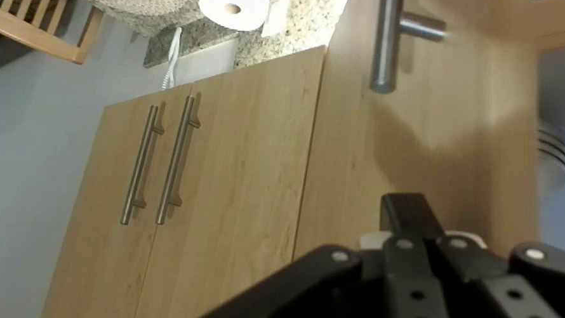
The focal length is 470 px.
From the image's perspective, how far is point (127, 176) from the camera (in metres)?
0.820

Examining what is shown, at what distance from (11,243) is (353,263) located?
6.831 ft

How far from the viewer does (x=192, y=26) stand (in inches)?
58.32

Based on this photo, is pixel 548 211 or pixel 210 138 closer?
pixel 548 211

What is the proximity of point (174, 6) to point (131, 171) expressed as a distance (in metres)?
0.758

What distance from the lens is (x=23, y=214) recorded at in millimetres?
1893

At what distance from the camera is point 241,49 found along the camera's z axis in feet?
4.095

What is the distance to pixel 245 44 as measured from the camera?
4.077 feet

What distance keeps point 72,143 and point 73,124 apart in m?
0.085

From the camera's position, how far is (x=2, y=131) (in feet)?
7.708

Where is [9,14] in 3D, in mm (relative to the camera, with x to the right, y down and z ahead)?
(-848, -448, 1566)

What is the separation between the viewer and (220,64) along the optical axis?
132.2 centimetres

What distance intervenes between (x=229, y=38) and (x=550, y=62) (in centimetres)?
100.1

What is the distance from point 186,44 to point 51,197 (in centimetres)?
80.5

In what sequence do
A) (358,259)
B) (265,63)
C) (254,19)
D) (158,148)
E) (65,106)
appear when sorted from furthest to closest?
(65,106)
(254,19)
(158,148)
(265,63)
(358,259)

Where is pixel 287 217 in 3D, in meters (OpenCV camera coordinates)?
(0.007, 0.071, 0.562)

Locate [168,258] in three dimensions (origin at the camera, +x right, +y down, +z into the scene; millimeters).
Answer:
(-161, 142, 676)

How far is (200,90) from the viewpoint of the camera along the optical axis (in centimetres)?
78.2

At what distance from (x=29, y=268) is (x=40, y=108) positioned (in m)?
0.752

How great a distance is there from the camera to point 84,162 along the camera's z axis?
171.4cm

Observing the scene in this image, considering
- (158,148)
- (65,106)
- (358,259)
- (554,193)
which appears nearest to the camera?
(358,259)

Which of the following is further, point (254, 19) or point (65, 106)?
point (65, 106)

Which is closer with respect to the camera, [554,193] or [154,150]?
[554,193]
